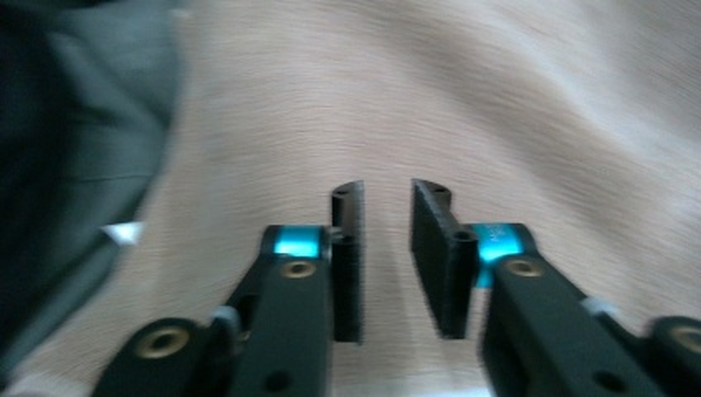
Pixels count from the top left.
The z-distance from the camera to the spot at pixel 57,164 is 8.8 inches.
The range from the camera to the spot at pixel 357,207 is 3.6 inches.
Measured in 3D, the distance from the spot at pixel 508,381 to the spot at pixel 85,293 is 9.4 inches.
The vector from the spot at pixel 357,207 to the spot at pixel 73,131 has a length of 10.0 inches.
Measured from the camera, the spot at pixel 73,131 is 9.8 inches away.
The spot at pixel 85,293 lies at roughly 8.4 inches from the camera.
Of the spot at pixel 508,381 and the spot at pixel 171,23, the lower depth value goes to the spot at pixel 508,381.
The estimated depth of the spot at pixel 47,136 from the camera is 8.5 inches.
